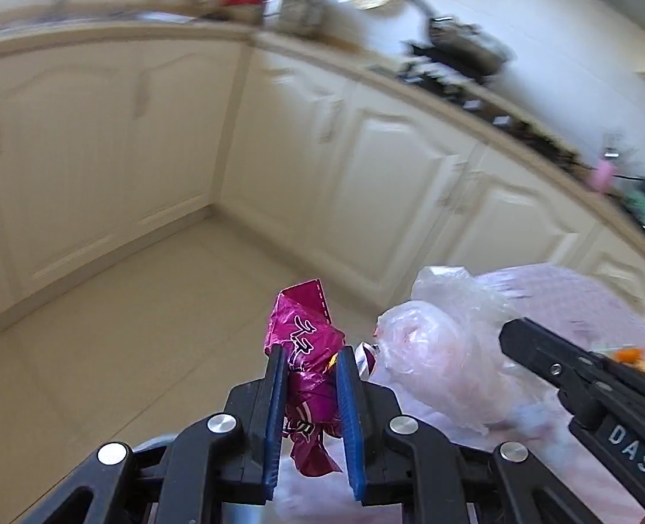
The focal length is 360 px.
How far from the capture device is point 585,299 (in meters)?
0.413

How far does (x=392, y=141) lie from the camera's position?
968 mm

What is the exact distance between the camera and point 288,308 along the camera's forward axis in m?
0.146

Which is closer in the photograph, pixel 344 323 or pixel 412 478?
pixel 412 478

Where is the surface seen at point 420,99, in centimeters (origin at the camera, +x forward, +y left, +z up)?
(87.4, -26.4, 43.4)

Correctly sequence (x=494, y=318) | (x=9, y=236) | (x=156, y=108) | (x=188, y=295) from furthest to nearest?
(x=188, y=295)
(x=156, y=108)
(x=9, y=236)
(x=494, y=318)

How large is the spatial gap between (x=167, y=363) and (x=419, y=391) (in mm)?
895

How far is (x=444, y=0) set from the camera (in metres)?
1.132

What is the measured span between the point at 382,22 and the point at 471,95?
2.015 feet

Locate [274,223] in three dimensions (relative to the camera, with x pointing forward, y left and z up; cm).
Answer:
(130.4, 17.3, 14.1)

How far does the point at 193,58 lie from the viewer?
0.873m

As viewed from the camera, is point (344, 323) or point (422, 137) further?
point (344, 323)

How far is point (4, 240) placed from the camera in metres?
0.631

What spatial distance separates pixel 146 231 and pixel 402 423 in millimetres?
1238

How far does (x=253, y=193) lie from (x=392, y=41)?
884 mm

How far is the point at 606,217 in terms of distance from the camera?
0.742 m

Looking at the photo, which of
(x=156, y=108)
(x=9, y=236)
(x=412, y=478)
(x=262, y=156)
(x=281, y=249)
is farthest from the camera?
(x=281, y=249)

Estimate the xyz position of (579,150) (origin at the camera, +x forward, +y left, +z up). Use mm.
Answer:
(1127, -1031, 448)

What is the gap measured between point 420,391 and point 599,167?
1.362 metres

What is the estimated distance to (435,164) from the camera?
935 millimetres

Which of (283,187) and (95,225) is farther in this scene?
(283,187)

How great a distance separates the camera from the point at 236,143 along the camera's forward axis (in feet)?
4.038

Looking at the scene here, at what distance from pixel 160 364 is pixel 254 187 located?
70.4 centimetres
